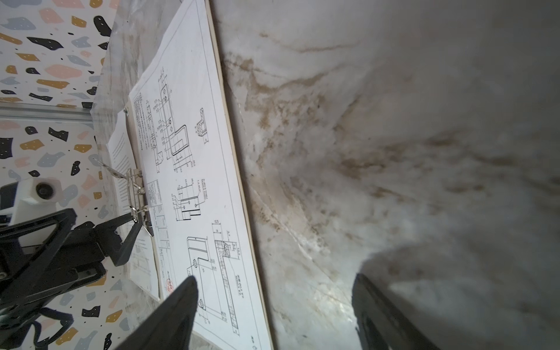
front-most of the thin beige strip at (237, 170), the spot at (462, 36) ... The spot at (462, 36).
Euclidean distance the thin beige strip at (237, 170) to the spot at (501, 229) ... 0.130 meters.
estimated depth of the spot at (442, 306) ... 0.074 meters.
